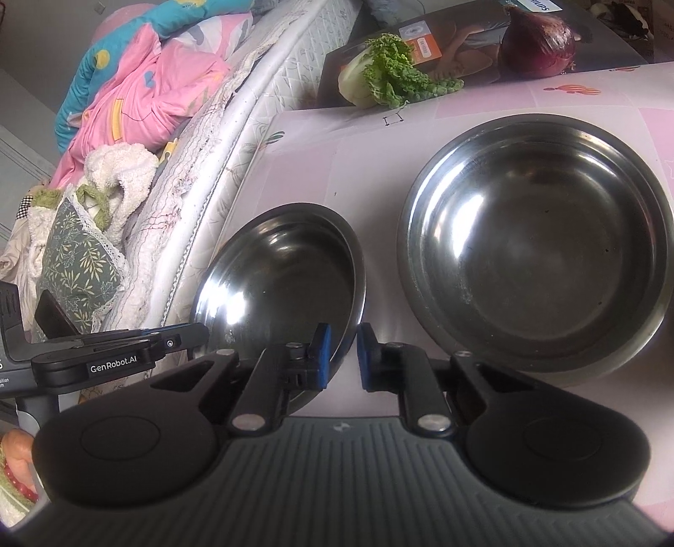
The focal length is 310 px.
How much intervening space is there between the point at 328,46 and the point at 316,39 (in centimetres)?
6.8

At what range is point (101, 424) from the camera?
0.05 m

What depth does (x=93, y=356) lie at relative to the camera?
0.14 meters

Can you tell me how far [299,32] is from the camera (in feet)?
2.15

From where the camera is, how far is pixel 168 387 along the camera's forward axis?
0.07 m

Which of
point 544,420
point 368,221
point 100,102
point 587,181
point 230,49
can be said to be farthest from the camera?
point 230,49

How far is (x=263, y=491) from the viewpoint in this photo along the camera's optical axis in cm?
3.9

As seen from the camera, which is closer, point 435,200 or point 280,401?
point 280,401

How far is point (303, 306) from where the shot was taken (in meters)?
0.21

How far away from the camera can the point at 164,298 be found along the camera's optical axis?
394 mm

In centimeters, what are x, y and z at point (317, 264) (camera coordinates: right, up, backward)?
(-1.6, -0.5, -21.5)

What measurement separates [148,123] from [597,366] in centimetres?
74.8

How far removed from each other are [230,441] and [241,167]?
555 millimetres

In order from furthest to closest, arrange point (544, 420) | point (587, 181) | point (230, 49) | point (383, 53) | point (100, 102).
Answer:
point (230, 49) > point (100, 102) > point (383, 53) > point (587, 181) > point (544, 420)

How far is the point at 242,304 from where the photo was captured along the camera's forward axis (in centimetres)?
23.0

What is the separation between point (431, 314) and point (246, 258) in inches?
5.67

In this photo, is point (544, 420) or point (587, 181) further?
point (587, 181)

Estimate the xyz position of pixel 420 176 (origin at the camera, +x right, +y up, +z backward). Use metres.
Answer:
(0.050, 0.051, -0.192)

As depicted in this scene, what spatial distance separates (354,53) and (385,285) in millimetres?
523

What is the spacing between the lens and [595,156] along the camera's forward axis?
14.2 centimetres

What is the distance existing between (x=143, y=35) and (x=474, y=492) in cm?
84.4

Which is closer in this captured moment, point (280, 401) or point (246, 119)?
point (280, 401)

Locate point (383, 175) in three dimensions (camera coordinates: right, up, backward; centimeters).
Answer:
(3.7, 7.3, -27.4)
